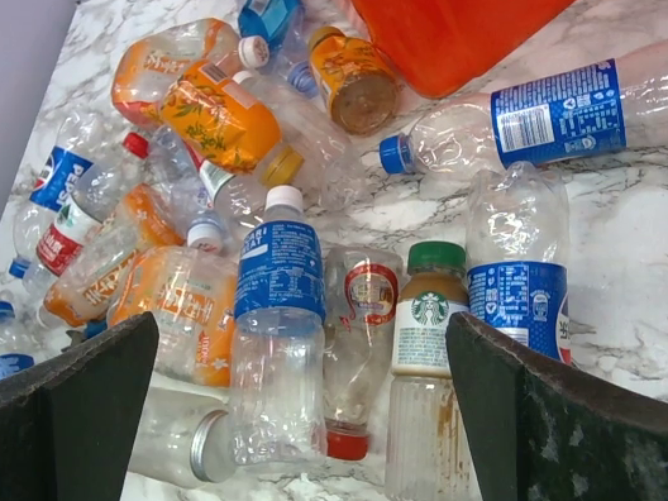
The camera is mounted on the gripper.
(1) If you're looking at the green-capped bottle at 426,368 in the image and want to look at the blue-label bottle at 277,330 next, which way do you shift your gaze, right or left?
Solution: left
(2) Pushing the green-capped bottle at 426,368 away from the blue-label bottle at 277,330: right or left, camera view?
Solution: right
